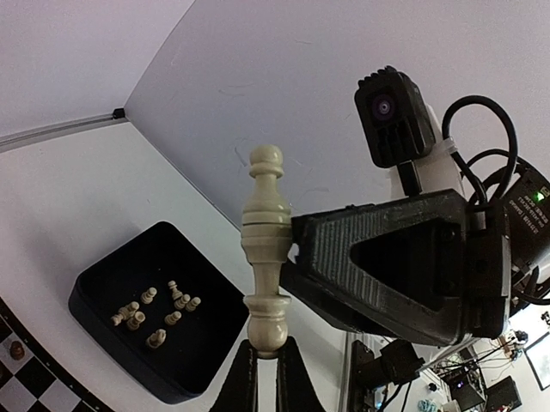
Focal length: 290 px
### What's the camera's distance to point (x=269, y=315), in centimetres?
8.2 centimetres.

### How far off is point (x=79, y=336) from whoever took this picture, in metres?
0.256 metres.

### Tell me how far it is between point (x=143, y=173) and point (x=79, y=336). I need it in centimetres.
34.0 centimetres.

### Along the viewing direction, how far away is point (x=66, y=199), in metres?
0.362 metres.

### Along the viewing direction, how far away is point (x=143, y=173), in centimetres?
52.7 centimetres.

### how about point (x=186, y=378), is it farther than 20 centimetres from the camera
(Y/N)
Y.

